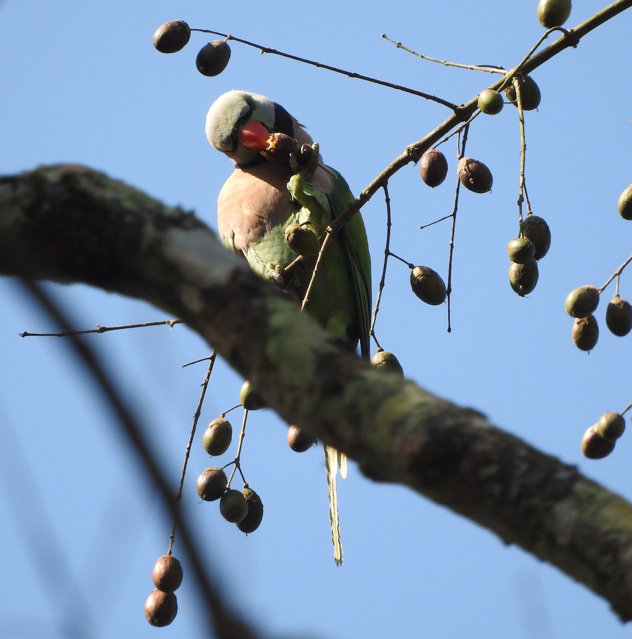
Query: What's the distance to the green olive-like fruit seen at (251,511) from the camera position? Use millimetres. Reply in plain English.
Result: In this image, the depth of the green olive-like fruit seen at (251,511) is roughly 691 mm.
Query: What's the distance to the parrot from the camera position? Use millimetres. Reply in plain English.
Result: In this image, the depth of the parrot is roughly 854 mm.
Query: What's the distance to the spot at pixel (146,287) from the camera position? Use millimetres. Reply in plain English.
Result: In this image, the depth of the spot at pixel (146,287) is roughly 455 mm.
Query: What's the distance to the spot at pixel (418,464) from the camera position? Use millimetres. Reply in plain English.
Result: In this image, the depth of the spot at pixel (418,464) is roughly 423 mm.
Query: What's the distance to the spot at pixel (272,191) from the camera position? Use millimetres. Reply in plain English.
Result: In this image, the depth of the spot at pixel (272,191) is roughly 863 mm.
